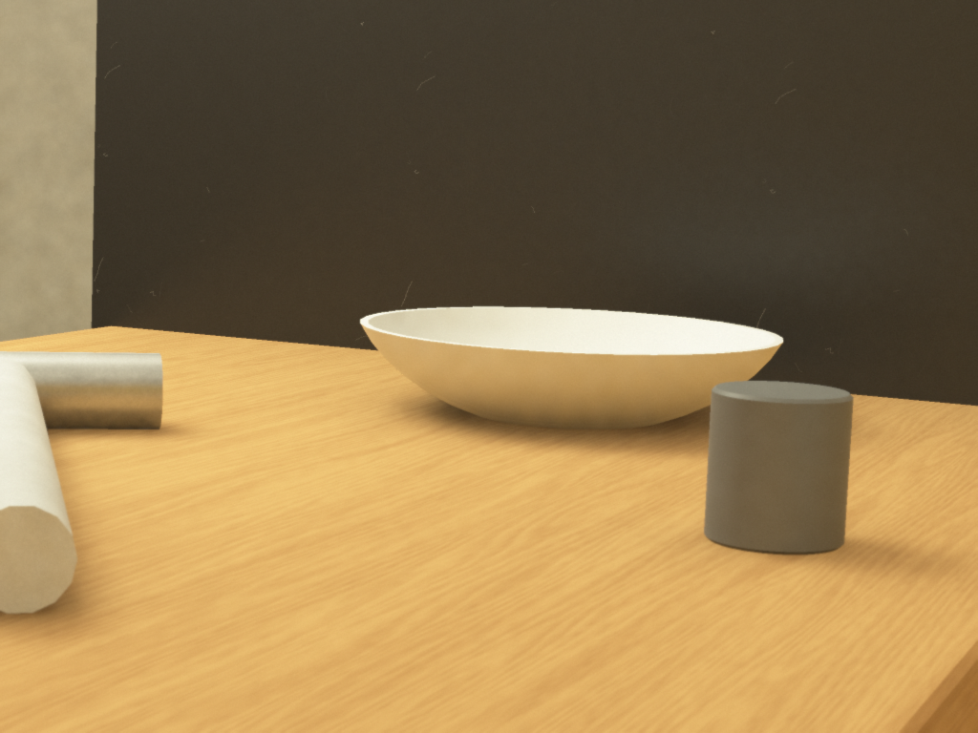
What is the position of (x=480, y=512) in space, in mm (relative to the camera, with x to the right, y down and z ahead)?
(-2, 43, 615)

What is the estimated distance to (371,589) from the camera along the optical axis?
51.2cm

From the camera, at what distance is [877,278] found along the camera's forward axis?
2.970 ft

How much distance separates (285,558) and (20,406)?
120 mm

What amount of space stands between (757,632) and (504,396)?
285 millimetres

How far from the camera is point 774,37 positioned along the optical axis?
2.995ft

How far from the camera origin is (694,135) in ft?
3.056

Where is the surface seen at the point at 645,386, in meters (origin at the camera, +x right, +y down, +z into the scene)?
(0.056, 0.007, 0.750)

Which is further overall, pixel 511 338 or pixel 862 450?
pixel 511 338

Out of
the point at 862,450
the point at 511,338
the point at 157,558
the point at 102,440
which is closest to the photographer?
the point at 157,558

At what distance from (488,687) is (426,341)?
0.335m

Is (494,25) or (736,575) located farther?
(494,25)

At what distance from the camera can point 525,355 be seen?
73.9 cm

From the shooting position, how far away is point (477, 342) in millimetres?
876

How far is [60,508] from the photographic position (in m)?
0.490

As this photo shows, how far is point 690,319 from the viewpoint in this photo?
2.872 feet

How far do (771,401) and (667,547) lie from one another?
49 millimetres
